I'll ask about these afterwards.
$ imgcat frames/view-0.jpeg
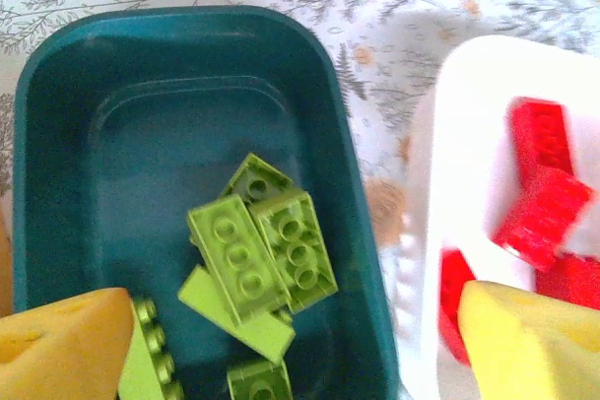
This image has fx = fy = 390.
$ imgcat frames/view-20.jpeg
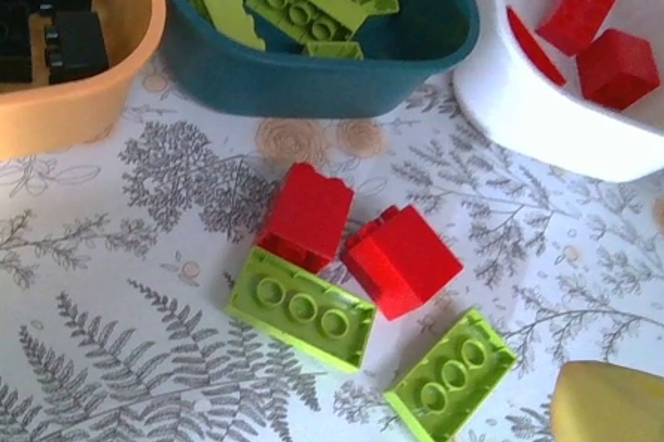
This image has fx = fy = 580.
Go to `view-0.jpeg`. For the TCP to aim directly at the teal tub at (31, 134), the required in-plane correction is 13 cm to the left and 0 cm up.
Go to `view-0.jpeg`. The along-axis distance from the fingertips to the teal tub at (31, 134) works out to 10 cm.
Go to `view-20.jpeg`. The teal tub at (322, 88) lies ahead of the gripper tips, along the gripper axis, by 20 cm.
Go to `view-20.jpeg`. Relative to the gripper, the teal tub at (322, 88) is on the right.
